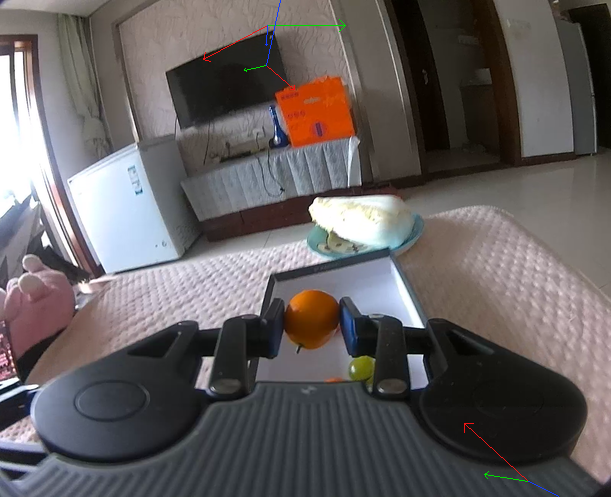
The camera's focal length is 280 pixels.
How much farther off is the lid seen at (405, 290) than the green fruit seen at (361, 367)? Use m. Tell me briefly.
Approximately 0.09 m.

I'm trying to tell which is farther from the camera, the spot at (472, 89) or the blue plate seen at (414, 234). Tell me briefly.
The spot at (472, 89) sits farther back.

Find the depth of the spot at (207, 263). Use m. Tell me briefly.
Maybe 0.59 m.

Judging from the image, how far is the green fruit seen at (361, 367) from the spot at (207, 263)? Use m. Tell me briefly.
About 0.45 m.

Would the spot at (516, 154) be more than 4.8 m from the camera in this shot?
no

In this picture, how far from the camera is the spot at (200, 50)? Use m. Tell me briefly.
Roughly 1.79 m.

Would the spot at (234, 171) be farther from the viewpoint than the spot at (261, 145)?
no

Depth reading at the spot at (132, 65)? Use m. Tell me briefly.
The spot at (132, 65) sits about 1.82 m away.

